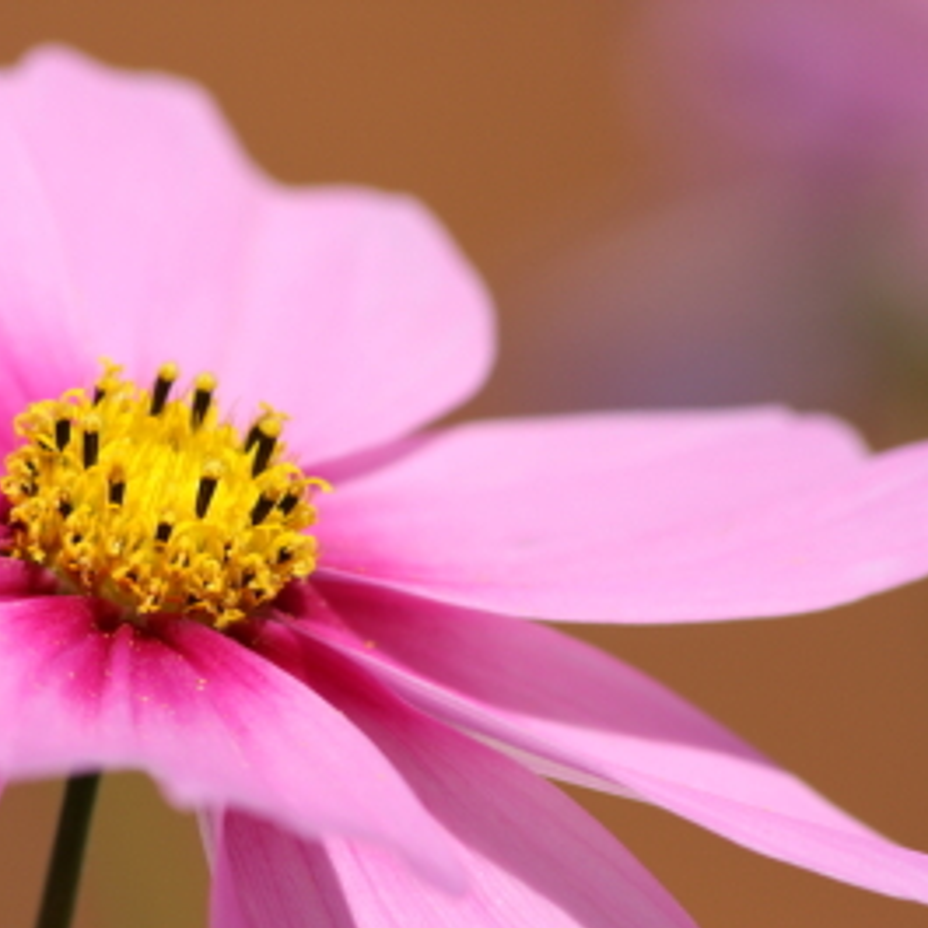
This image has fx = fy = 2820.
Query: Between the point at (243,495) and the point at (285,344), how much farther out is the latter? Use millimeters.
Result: ~24 mm
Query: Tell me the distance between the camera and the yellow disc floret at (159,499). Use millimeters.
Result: ~135 mm
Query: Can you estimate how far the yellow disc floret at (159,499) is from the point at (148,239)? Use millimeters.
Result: ~31 mm
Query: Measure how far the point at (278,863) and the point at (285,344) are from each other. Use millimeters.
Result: ~50 mm
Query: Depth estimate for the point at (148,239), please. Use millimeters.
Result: ~162 mm
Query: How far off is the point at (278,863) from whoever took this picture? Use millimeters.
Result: ~118 mm
